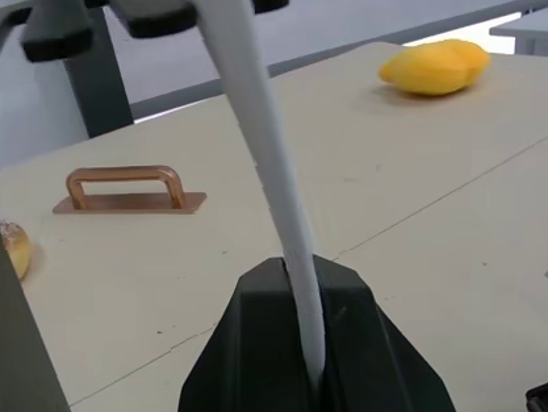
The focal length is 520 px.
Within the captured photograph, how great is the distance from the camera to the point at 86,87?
72.8 centimetres

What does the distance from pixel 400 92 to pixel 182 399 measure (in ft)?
1.869

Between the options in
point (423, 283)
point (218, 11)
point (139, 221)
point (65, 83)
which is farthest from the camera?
point (65, 83)

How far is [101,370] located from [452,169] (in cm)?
29.3

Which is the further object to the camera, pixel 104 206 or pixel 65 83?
pixel 65 83

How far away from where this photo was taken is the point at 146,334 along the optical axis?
0.282 m

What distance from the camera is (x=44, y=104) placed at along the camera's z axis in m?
0.740

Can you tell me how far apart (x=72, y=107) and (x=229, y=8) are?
775mm

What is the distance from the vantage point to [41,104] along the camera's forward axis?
0.739 metres

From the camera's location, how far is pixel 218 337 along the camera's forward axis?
0.227ft

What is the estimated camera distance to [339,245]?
33.3 centimetres

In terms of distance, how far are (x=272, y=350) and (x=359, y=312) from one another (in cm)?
1.4

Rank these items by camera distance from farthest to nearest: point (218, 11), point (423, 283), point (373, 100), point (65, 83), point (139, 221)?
1. point (65, 83)
2. point (373, 100)
3. point (139, 221)
4. point (423, 283)
5. point (218, 11)

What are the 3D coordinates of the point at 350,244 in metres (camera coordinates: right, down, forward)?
(0.048, 0.024, 0.333)

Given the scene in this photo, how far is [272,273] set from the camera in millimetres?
78

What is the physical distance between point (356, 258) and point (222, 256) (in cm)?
8.8

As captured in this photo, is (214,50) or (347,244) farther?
(347,244)

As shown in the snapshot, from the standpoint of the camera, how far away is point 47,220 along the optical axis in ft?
1.428

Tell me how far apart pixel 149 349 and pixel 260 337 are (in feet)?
0.735

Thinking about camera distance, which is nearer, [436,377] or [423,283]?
[436,377]

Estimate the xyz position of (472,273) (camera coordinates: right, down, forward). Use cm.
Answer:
(11.0, 3.7, 29.0)

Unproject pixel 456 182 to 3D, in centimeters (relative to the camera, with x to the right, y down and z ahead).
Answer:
(13.5, -1.7, 39.0)

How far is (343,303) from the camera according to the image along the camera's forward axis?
0.071m
